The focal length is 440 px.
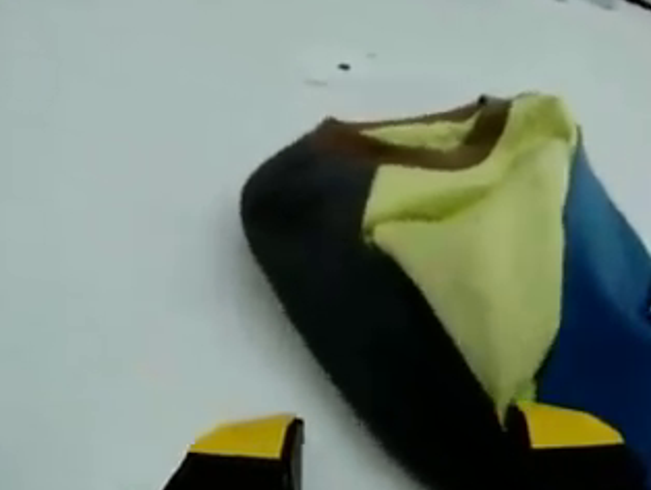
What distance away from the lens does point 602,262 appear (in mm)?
131

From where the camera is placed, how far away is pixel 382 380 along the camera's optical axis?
0.424 ft

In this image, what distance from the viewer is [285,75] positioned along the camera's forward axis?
0.935ft

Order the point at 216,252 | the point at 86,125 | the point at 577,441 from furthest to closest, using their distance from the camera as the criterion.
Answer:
the point at 86,125
the point at 216,252
the point at 577,441

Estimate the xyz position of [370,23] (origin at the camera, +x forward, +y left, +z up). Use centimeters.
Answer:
(37.5, -3.6, 20.6)

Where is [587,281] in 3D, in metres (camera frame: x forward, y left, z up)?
(0.125, -0.084, -0.013)

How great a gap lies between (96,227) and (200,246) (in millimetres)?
51

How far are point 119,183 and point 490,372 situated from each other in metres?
0.182

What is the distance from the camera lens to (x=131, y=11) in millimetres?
344

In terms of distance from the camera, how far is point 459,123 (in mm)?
246

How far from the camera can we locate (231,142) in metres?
0.230

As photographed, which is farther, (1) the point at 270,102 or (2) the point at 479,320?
(1) the point at 270,102

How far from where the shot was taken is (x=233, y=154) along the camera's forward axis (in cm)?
22.2

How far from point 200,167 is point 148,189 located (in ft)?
0.097

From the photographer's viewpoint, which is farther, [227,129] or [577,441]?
[227,129]

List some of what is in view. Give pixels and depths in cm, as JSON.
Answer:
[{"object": "white table", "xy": [42, 192], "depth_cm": 18.8}, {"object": "garment", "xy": [467, 246], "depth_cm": 12.8}]

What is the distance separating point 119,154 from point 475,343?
0.194 metres

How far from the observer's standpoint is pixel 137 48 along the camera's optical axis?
29.3 cm
